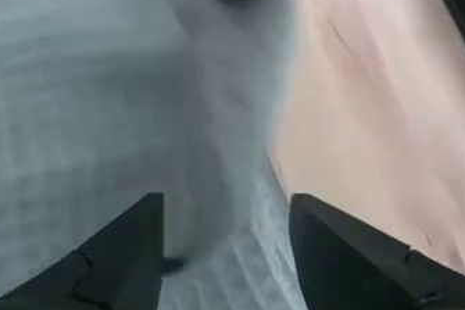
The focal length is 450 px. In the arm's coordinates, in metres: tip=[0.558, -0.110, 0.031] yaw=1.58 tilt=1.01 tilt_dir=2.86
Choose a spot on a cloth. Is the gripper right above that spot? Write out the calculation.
Cloth: pixel (14, 78)
Spot straight below the gripper: (162, 258)
Offset right in the image ≈ -0.056 m
Offset up in the image ≈ 0.054 m
Image right, in the arm's axes = (cos(yaw), sin(yaw)) = (cos(1.58), sin(1.58)) = (-0.009, 1.000)
Image up, in the arm's axes = (-sin(yaw), cos(yaw)) = (-1.000, -0.009)
Move = offset right * image right + offset up * image up = -0.056 * (-0.009, 1.000) + 0.054 * (-1.000, -0.009) = (-0.053, -0.056) m
Target = tip + move = (0.558, -0.110) + (-0.053, -0.056) = (0.505, -0.166) m
Length of the move = sqrt((-0.053)^2 + (-0.056)^2) = 0.077 m
Lined up (within 0.02 m)? 0.077 >= 0.02, so no
